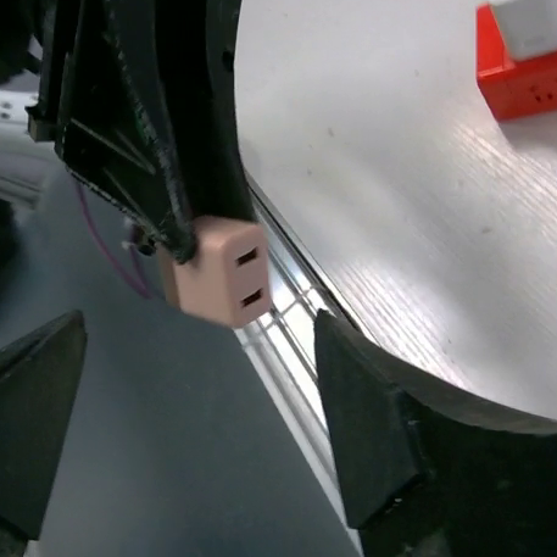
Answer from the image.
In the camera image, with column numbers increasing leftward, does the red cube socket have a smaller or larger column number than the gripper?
smaller

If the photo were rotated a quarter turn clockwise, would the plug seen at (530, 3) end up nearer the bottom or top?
bottom

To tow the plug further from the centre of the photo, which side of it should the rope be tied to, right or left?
right

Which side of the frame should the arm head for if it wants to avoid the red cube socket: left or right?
left

